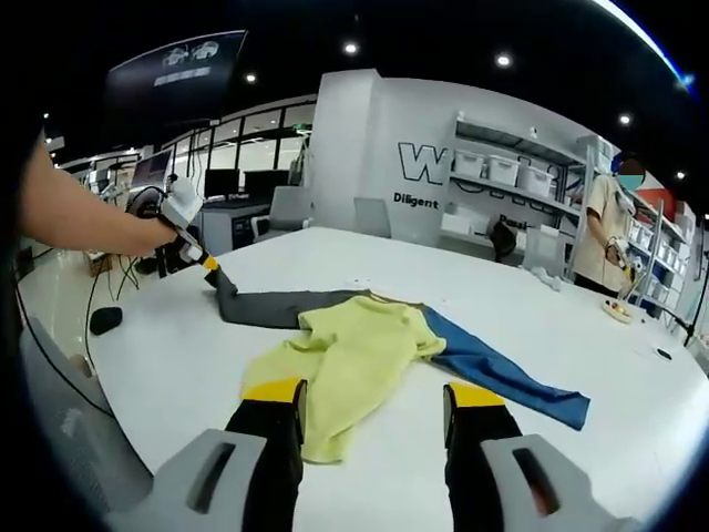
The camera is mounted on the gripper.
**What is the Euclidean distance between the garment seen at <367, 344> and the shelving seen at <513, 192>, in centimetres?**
207.0 cm

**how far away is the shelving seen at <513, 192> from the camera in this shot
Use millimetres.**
1695 mm

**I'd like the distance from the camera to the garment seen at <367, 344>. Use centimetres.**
32.3 cm

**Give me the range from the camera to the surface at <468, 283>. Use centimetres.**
70.0 cm

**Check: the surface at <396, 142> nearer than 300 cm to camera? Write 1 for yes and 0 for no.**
1

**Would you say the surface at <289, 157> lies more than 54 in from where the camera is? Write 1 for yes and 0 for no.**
1

